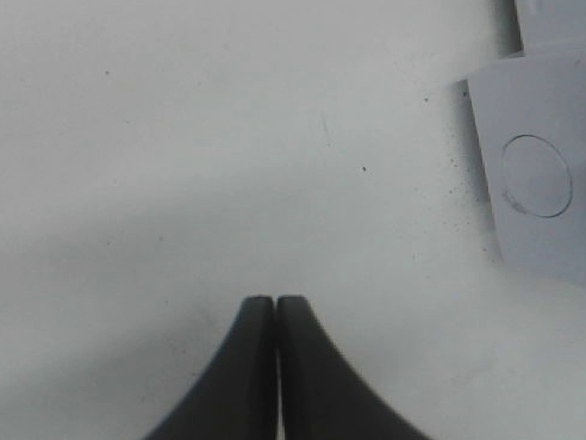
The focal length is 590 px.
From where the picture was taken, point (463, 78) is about 10.7 inches away.
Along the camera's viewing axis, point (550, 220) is 9.3 inches out.
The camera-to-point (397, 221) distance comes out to 10.7 inches.
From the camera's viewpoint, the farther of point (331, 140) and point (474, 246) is point (474, 246).
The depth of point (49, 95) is 7.8 inches.
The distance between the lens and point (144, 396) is 9.3 inches.
